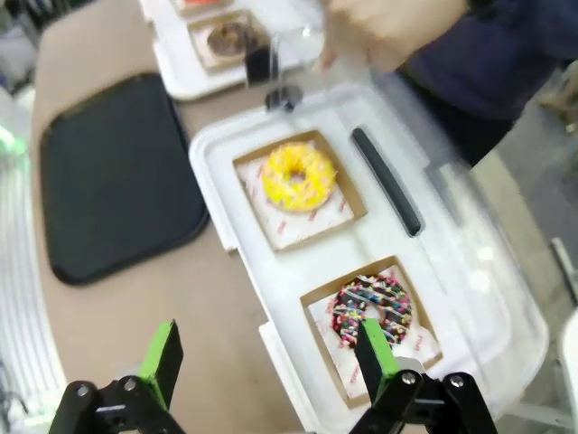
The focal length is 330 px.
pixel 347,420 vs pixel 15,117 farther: pixel 15,117
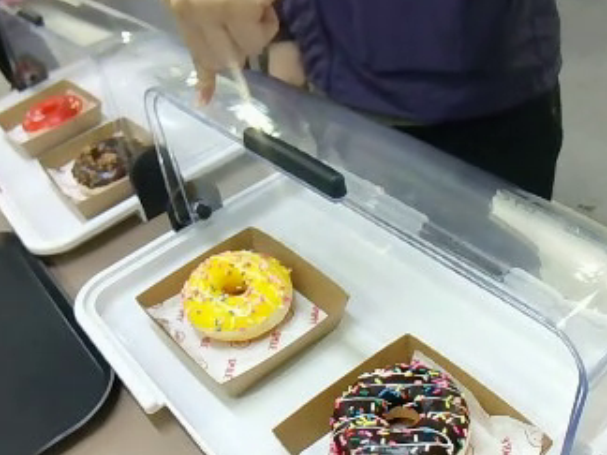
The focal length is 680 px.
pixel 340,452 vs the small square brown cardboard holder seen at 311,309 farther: the small square brown cardboard holder seen at 311,309
